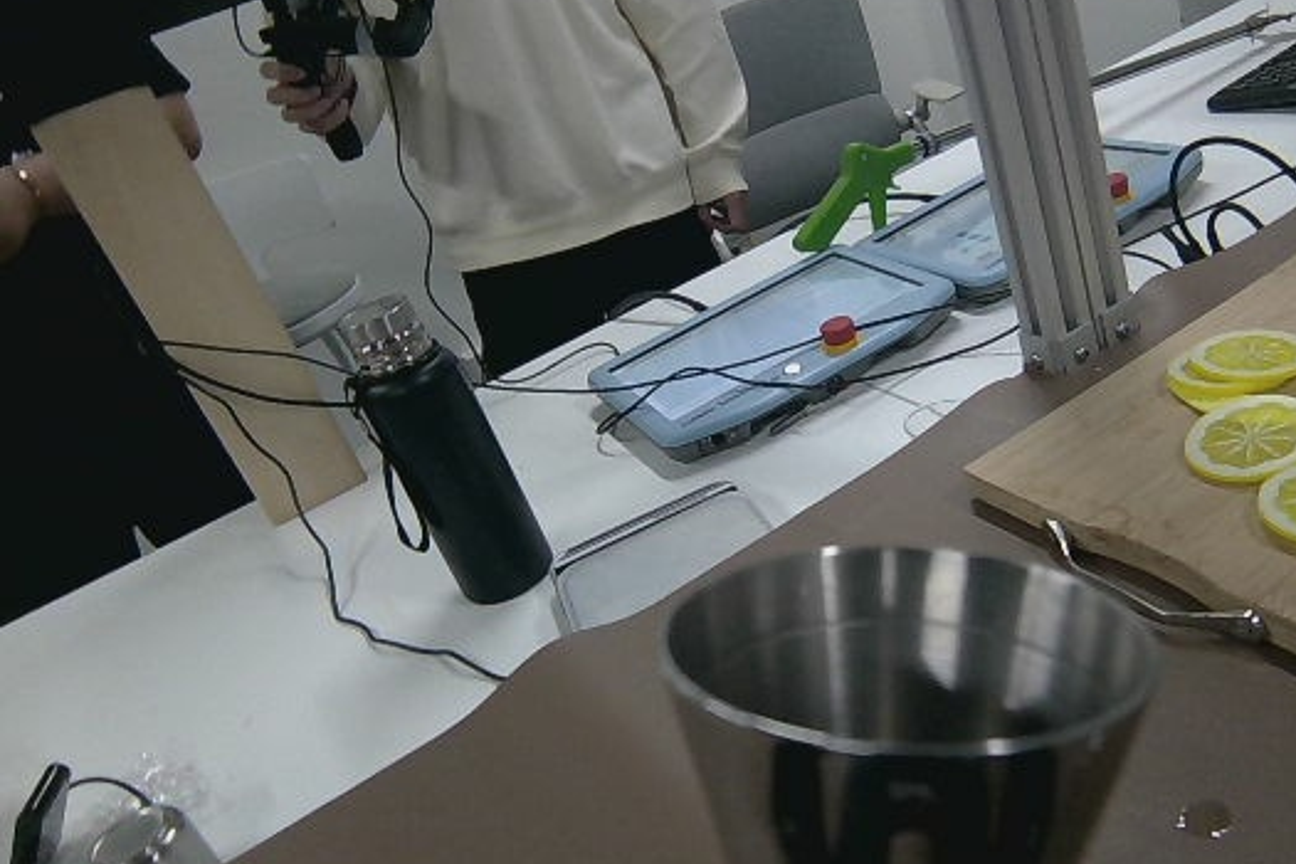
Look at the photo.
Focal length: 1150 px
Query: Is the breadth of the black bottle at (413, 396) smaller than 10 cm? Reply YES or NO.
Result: YES
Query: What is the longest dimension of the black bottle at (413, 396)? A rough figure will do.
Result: approximately 23 cm
